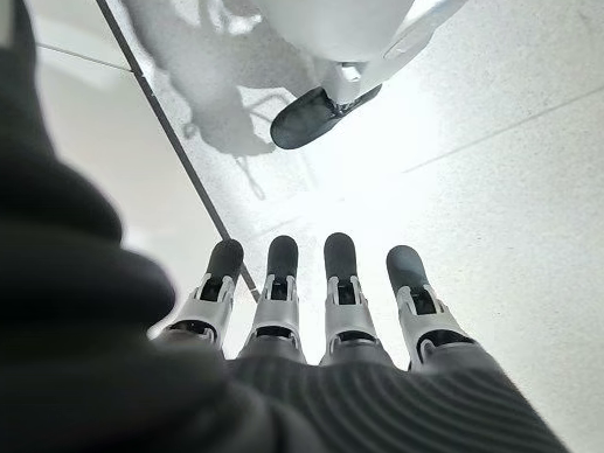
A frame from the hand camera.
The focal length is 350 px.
* **depth to the spot at pixel <428, 49>:** 546 mm
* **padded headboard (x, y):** not visible
* **floor position in the image:** <541, 143>
* **measured depth of the spot at pixel <340, 137>:** 560 mm
